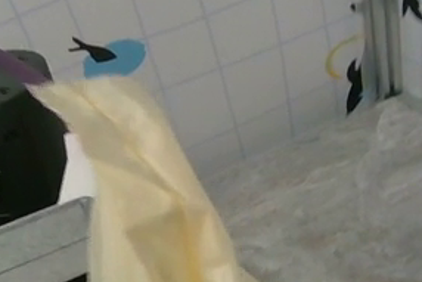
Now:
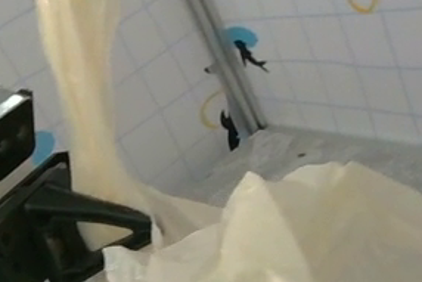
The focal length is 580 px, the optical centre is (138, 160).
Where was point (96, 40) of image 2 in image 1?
moved
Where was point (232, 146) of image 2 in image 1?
[350, 106]
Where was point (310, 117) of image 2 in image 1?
out of view
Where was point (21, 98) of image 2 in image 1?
moved
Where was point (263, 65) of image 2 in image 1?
out of view
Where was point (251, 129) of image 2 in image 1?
[381, 91]
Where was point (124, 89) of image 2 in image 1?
[246, 9]
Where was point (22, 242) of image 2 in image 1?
moved
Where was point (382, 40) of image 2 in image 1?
out of view
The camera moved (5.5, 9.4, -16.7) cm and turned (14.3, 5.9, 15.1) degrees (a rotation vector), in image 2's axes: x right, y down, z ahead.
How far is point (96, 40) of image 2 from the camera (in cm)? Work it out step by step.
Match in image 1: it moved, so can't triangulate
Depth ≈ 30.4 cm
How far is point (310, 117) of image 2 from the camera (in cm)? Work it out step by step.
Match in image 1: out of view, so can't triangulate
Depth ≈ 95.9 cm
